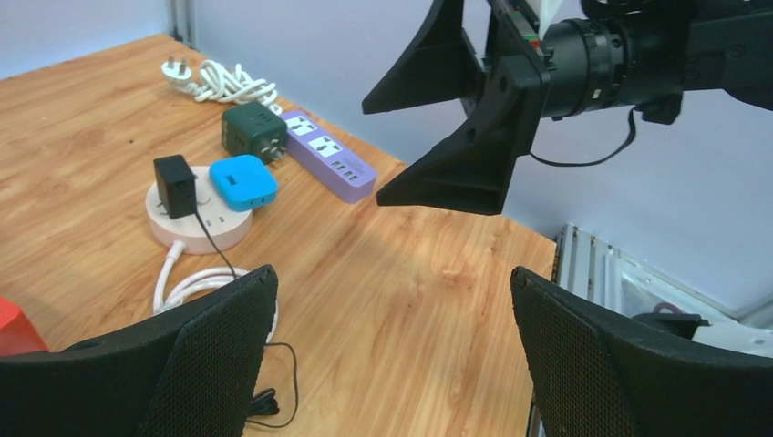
**Which direction, right or left, takes the gripper farther from the dark green adapter?**
right

**Camera stays still; the black plug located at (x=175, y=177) moves. Right or left to be horizontally centred?**
right

**The purple power strip doesn't move. Which way, right or left, does the black plug need to travel in the image to reach it?**
right

**Does the black plug lie farther from the camera than the purple power strip, or closer to it?**
closer

